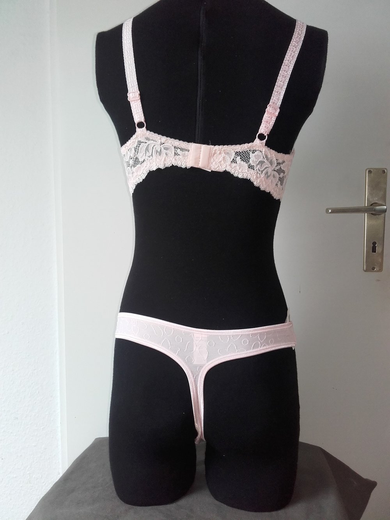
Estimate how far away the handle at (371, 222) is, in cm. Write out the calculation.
Edges: (366, 168), (364, 272)
True size ~ 21.4 cm
Size in pixels = sqrt((366 - 364)**2 + (272 - 168)**2) = 104 px
Focal length ~ 470 px
Depth = focal length * true size / size in pixels = 470 * 21.4 / 104 = 96.7 cm
